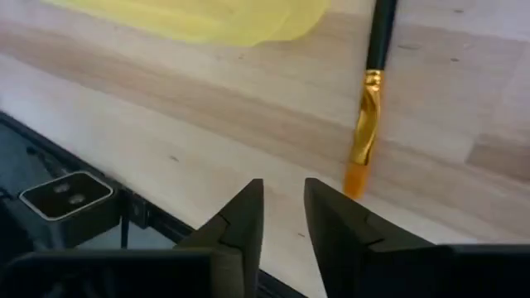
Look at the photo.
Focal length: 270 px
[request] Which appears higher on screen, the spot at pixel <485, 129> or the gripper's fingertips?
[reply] The spot at pixel <485, 129>
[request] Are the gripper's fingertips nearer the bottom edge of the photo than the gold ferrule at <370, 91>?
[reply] Yes
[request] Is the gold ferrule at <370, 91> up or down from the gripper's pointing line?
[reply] Up
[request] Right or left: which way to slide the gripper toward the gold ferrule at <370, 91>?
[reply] Right
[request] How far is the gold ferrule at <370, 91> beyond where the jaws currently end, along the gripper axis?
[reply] 11 mm
